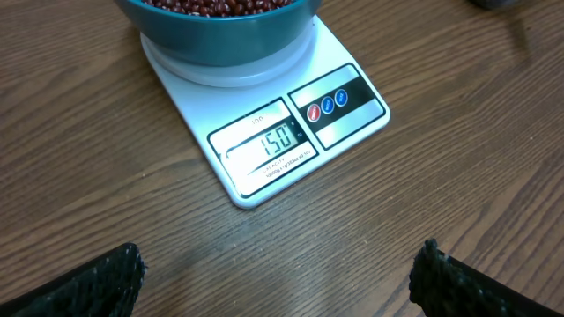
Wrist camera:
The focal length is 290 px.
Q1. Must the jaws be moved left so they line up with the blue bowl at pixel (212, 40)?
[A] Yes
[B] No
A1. A

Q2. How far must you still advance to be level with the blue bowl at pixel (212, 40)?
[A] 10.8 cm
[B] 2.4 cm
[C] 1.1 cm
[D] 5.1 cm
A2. A

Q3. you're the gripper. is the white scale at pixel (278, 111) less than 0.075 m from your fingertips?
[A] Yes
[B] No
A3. B

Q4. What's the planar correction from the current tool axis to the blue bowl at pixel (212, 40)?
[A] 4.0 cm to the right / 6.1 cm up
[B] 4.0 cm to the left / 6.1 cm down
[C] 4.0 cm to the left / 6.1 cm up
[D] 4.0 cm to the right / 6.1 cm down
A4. C

